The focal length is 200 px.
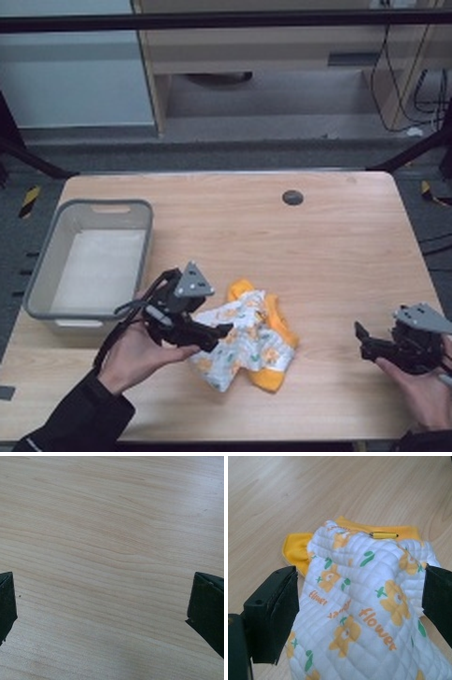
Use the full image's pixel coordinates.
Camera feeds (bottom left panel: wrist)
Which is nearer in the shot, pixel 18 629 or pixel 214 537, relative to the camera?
pixel 18 629

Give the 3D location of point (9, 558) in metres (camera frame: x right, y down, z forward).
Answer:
(-0.089, -0.008, 0.165)

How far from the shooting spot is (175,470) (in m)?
0.32

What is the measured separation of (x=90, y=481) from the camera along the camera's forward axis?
0.27m

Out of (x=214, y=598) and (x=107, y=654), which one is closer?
(x=214, y=598)

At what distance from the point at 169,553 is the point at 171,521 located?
2.01 inches

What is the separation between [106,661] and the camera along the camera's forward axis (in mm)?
126

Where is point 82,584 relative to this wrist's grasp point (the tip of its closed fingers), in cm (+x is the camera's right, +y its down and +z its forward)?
(-1.7, 0.7, 4.7)

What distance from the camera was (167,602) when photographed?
0.16 metres

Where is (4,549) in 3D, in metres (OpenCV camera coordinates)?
(-0.096, -0.016, 0.170)

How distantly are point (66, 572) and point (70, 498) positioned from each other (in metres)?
0.11

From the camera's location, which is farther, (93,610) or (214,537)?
(214,537)

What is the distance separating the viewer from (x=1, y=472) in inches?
10.11

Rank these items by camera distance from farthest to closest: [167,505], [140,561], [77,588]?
1. [167,505]
2. [140,561]
3. [77,588]

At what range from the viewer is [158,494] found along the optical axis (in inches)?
10.56

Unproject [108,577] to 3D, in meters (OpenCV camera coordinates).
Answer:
(-0.003, 0.008, 0.168)

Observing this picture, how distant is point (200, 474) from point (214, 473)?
1.13 inches

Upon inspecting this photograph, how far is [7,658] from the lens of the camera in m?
0.12

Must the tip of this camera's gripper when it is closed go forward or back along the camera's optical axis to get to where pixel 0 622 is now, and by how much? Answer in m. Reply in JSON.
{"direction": "back", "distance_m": 0.038}

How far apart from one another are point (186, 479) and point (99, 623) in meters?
0.26

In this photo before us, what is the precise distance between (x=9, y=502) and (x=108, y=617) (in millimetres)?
172

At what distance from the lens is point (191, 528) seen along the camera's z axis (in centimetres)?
23.0

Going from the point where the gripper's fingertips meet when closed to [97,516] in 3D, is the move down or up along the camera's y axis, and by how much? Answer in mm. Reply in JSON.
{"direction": "up", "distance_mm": 63}

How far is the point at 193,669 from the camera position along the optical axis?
0.435 feet

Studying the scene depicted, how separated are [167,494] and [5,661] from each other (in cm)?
25.5

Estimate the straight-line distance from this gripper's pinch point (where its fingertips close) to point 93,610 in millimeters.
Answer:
42

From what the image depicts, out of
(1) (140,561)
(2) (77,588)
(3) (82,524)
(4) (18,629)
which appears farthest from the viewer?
(3) (82,524)
